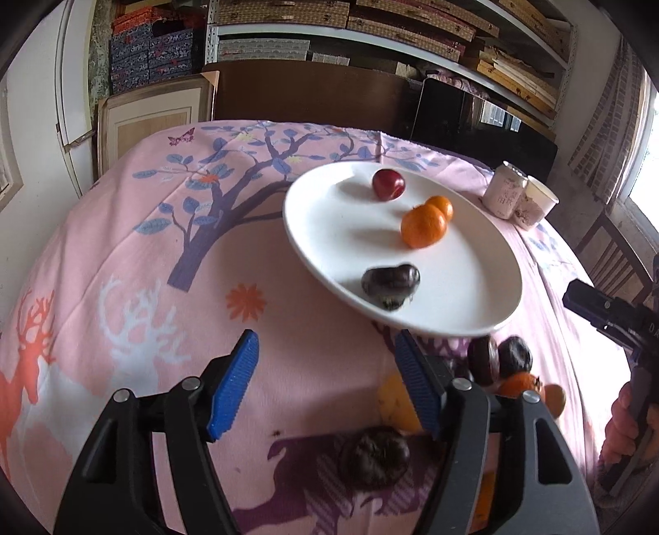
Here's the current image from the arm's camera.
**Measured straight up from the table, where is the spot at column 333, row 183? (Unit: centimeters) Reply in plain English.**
The spot at column 333, row 183 is 1.7 centimeters above the table.

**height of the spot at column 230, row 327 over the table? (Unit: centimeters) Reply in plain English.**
Relative to the table, the height of the spot at column 230, row 327 is 0.0 centimeters.

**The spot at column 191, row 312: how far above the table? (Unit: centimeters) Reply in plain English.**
The spot at column 191, row 312 is 0.0 centimeters above the table.

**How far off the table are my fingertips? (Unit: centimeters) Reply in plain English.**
To bring its tips level with the table, the hand must descend 4.0 centimeters.

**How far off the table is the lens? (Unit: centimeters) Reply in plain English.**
The camera is 16.0 centimeters above the table.

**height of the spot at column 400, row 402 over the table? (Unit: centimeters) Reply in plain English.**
The spot at column 400, row 402 is 3.2 centimeters above the table.

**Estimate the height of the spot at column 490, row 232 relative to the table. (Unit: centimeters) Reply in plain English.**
The spot at column 490, row 232 is 2.4 centimeters above the table.

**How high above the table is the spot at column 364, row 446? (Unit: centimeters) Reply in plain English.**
The spot at column 364, row 446 is 2.1 centimeters above the table.

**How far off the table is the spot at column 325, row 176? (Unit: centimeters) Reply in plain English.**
Relative to the table, the height of the spot at column 325, row 176 is 2.5 centimeters.

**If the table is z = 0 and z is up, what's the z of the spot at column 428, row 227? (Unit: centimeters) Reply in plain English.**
Relative to the table, the height of the spot at column 428, row 227 is 3.3 centimeters.

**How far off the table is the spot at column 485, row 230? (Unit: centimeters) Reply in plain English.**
Measured up from the table, the spot at column 485, row 230 is at 2.2 centimeters.

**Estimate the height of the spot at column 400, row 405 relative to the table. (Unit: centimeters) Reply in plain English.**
Relative to the table, the height of the spot at column 400, row 405 is 3.1 centimeters.

